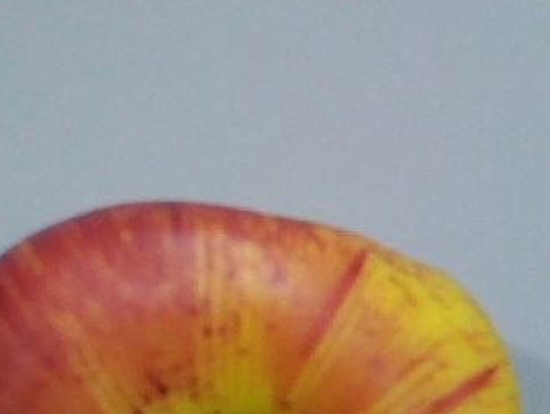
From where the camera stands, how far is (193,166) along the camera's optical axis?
0.620ft

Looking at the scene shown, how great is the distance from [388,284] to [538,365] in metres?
0.109

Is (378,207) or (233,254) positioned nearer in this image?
(233,254)

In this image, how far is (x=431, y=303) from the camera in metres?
0.082

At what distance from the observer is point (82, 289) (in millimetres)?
74

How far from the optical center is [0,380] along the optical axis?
0.071m

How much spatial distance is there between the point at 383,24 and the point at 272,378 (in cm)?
11.3

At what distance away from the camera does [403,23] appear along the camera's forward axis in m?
0.171

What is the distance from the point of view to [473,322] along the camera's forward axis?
8.3 cm

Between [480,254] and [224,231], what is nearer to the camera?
[224,231]

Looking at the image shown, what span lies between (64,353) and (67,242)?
0.011 meters

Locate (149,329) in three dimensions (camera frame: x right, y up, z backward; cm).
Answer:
(-1.1, -1.1, -7.4)

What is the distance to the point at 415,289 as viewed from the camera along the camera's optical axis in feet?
0.269

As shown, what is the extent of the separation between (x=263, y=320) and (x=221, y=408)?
11 millimetres

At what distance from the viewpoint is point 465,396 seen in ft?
0.253

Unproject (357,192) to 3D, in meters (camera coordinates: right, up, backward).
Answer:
(0.017, 0.003, -0.180)

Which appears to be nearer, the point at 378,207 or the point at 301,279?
the point at 301,279

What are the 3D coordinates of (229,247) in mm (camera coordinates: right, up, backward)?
(-4, -4, -78)

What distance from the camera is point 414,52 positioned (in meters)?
0.172
